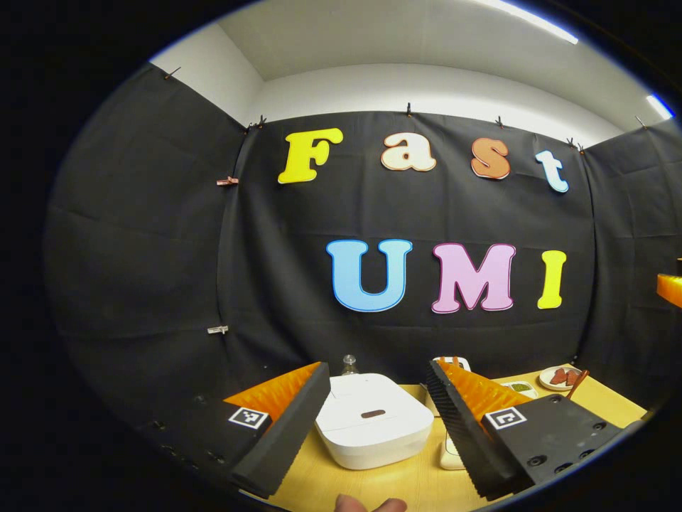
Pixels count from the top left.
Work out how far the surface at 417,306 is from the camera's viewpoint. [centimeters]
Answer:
80.5 centimeters.
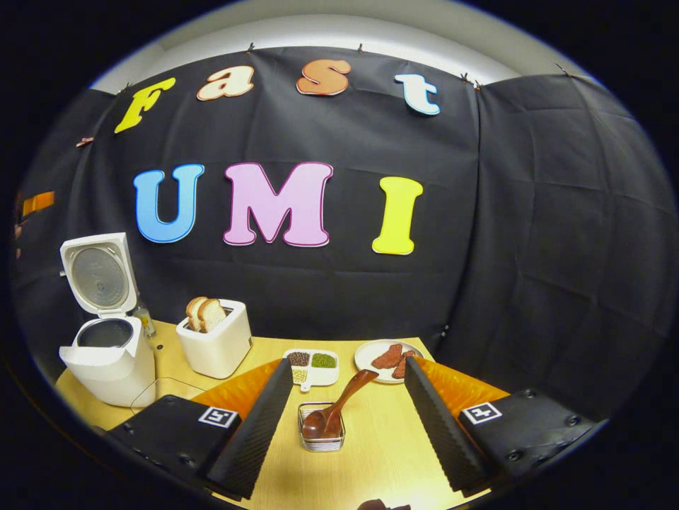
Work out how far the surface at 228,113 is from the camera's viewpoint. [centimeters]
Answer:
59.7 centimeters.
